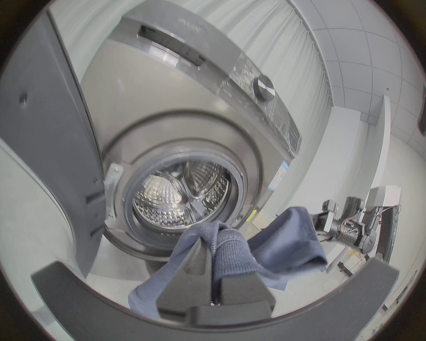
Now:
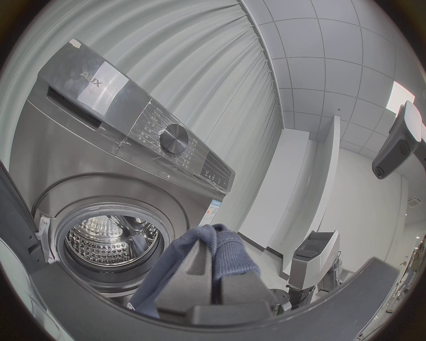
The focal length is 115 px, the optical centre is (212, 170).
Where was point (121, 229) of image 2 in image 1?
[181, 196]
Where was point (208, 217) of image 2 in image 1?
[277, 180]
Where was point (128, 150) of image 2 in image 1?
[227, 91]
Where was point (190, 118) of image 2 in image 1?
hidden
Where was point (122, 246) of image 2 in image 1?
[180, 213]
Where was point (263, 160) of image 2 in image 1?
[314, 140]
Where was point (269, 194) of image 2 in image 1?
[317, 178]
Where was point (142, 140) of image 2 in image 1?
[240, 84]
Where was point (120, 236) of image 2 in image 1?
[179, 203]
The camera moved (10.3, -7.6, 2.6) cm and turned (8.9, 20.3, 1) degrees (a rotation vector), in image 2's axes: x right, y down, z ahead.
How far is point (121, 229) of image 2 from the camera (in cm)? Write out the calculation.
Same point in image 1: (181, 196)
Lens distortion: too large to triangulate
Estimated depth: about 44.4 cm
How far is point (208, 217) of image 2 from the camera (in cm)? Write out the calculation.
Same point in image 1: (277, 180)
Lens distortion: too large to triangulate
Estimated depth: about 40.5 cm
